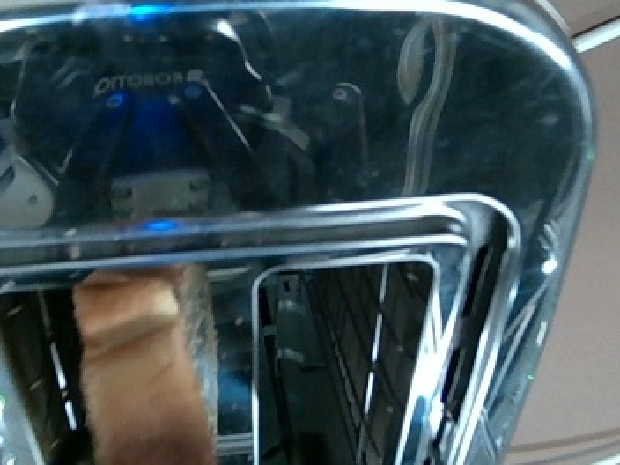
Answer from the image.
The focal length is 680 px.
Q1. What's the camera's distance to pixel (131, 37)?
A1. 10.0 cm

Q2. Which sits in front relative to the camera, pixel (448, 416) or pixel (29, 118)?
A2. pixel (29, 118)

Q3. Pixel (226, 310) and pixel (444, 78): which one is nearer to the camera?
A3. pixel (444, 78)

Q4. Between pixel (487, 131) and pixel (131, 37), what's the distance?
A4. 6.4 cm

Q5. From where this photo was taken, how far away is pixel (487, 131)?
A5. 12.4 cm

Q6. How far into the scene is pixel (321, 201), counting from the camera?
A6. 12.4 cm

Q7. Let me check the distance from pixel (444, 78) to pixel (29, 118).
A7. 6.8 cm

